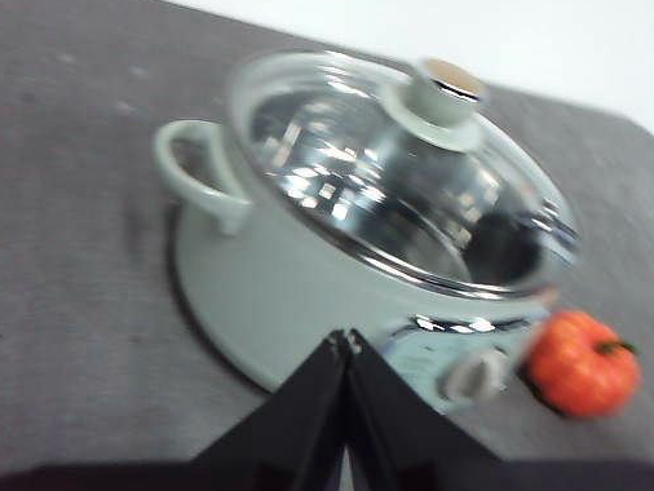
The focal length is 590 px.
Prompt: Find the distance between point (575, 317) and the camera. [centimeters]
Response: 46.0 centimeters

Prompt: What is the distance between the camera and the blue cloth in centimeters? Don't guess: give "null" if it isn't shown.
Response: null

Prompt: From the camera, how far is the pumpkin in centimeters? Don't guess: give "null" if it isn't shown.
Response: 42.9 centimeters

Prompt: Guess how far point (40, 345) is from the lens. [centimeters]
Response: 33.8 centimeters

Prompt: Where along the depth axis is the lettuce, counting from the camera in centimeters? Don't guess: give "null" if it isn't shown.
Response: null

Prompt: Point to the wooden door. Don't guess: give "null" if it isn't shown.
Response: null

